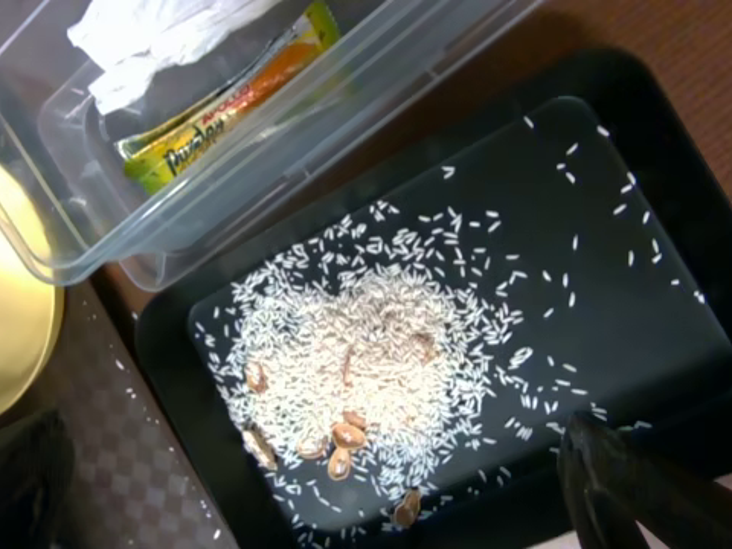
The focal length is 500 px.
Looking down the gripper's axis, the fingertips are behind the white napkin near <139, 37> by 21.6 cm.
The remaining forward travel before the fingers are even with the black tray near <722, 418> is 11.1 cm.
To line the gripper up with the white napkin near <139, 37>, it needs to move 9.1 cm to the left.
Going by the hand-eye camera, the hand must shift toward the white napkin near <139, 37> up.
To bring the tool in line with the black tray near <722, 418>, nudge it right.
